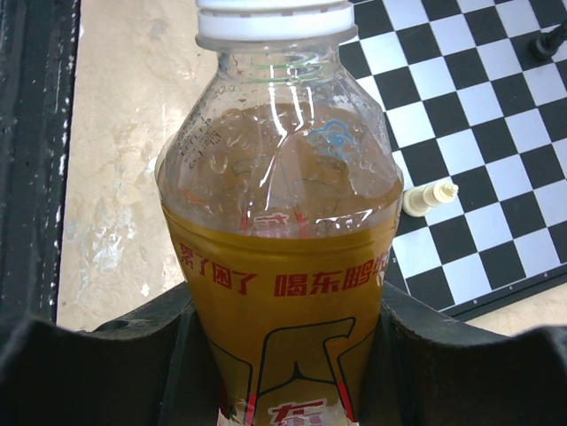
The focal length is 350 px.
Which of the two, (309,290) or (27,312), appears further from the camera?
(27,312)

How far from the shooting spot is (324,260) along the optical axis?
0.07 meters

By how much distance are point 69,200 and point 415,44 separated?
0.34 meters

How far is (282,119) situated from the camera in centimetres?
6.6

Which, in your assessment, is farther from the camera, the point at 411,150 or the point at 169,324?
the point at 411,150

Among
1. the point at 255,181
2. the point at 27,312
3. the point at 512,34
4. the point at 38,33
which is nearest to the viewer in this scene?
the point at 255,181

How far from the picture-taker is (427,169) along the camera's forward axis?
12.03 inches

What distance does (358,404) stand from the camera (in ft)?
0.33

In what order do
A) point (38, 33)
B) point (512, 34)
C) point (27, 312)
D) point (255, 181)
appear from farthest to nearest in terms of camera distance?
1. point (512, 34)
2. point (38, 33)
3. point (27, 312)
4. point (255, 181)

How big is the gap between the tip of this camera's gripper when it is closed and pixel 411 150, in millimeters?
206

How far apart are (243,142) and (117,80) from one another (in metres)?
0.31

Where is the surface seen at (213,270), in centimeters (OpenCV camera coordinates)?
(-1.6, 1.0, 7.1)

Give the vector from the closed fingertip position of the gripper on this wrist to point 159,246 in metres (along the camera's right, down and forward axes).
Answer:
(-0.111, 0.006, 0.150)

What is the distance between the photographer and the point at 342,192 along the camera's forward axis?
0.219 ft

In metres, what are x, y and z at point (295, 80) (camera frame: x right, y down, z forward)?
(0.001, -0.026, 0.067)

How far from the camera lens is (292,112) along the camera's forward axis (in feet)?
0.22

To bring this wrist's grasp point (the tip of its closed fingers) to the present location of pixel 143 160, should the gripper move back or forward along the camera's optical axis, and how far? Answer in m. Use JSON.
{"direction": "forward", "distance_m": 0.157}

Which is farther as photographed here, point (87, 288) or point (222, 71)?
point (87, 288)

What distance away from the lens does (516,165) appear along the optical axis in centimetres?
31.3

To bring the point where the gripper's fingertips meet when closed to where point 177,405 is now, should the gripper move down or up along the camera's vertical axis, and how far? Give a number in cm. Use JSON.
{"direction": "down", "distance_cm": 2.2}

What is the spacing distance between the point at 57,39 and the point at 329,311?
0.37 meters

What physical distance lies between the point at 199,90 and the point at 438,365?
0.32 metres

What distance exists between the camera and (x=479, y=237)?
0.30 m

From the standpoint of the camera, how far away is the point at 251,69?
66 mm

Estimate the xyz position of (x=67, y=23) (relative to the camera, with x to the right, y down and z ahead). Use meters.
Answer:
(-0.202, -0.176, 0.311)

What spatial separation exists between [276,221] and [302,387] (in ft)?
0.16
